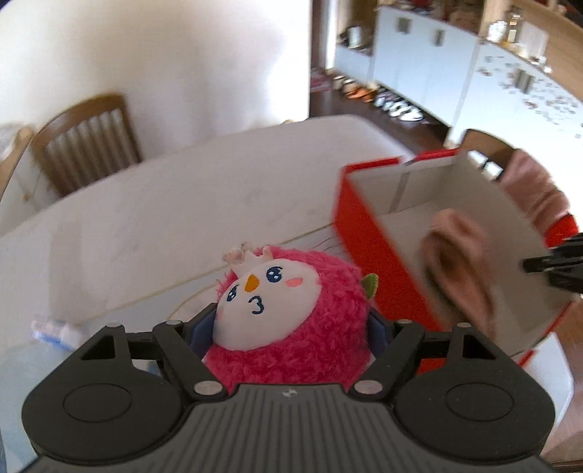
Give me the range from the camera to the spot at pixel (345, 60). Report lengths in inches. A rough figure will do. That's 97 inches.
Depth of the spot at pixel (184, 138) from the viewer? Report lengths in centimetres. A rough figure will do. Maybe 115 centimetres.
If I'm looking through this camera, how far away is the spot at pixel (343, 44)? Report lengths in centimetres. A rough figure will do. Roughly 236 centimetres from the viewpoint.
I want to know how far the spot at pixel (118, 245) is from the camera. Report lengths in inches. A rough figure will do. It's roughly 15 inches from the lens.
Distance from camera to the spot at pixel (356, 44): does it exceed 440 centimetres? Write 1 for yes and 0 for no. 0
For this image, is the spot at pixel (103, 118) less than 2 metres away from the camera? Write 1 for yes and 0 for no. 1
